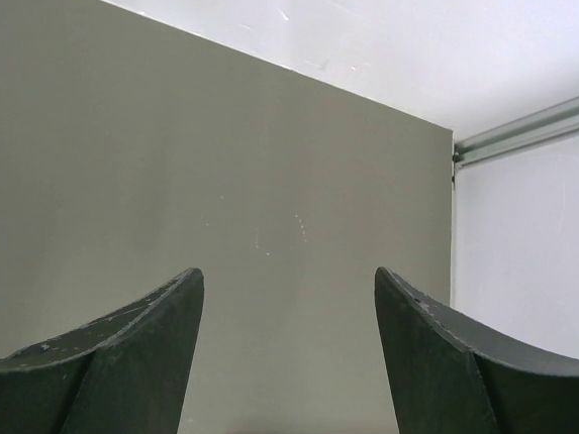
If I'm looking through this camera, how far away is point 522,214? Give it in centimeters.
47.0 centimeters

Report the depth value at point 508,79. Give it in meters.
0.395 meters

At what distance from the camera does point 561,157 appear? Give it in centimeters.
44.1 centimeters

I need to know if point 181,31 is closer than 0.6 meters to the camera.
yes

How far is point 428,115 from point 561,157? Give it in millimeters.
156 millimeters

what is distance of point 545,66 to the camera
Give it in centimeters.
37.0 centimeters

